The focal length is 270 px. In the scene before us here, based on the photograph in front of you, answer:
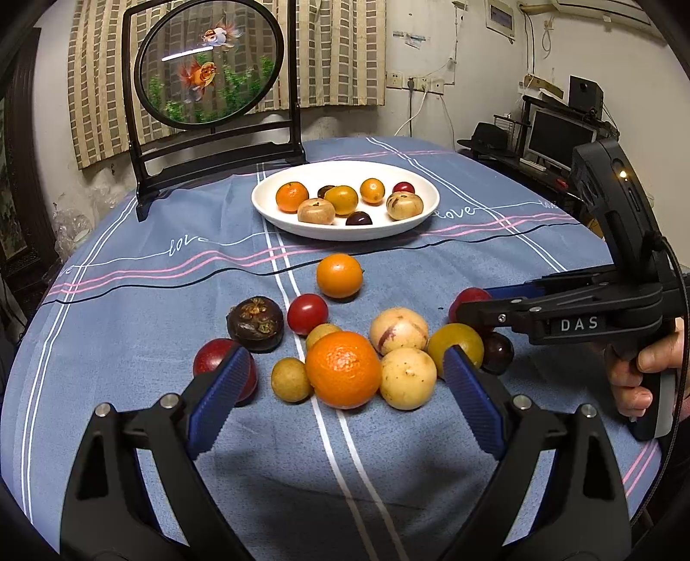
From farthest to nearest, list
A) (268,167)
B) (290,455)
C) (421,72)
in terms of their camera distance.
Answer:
(421,72)
(268,167)
(290,455)

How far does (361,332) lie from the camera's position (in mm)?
201

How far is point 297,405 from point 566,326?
16.1 cm

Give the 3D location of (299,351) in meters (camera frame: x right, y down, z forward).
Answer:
(-0.034, 0.057, 0.187)

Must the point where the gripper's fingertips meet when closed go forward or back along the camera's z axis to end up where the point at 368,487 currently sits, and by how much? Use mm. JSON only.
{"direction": "back", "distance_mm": 21}

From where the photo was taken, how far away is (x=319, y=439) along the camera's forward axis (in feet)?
0.441

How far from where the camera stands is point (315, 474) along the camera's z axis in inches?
4.57

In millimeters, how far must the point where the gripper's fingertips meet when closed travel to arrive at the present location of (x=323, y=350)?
15

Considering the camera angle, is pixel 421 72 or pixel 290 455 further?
pixel 421 72

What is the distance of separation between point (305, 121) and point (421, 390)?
3.902 feet

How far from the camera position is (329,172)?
17.02 inches

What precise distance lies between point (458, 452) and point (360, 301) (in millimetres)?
145

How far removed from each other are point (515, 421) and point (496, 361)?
0.105 metres

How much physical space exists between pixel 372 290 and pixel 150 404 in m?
0.208

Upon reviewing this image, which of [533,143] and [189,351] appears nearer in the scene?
[189,351]

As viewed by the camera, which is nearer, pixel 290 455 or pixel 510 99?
pixel 290 455

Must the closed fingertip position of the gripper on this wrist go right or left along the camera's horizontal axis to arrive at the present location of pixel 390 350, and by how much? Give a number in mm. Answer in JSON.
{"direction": "right", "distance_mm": 30}

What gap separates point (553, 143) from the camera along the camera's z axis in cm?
100.8

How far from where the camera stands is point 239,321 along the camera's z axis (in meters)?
0.177

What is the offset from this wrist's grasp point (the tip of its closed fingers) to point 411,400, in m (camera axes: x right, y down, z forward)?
(0.037, 0.035, 0.002)

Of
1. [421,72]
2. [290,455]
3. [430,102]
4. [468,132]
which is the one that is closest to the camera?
[290,455]

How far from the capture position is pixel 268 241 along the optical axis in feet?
0.950

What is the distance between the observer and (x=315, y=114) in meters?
1.027

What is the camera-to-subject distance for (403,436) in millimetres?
134

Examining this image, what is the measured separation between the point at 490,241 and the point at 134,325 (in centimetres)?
40.6

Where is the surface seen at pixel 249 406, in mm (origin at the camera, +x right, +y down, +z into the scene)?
(-62, 86, 149)

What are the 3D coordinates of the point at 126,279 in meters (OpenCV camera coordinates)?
(-0.257, 0.007, 0.233)
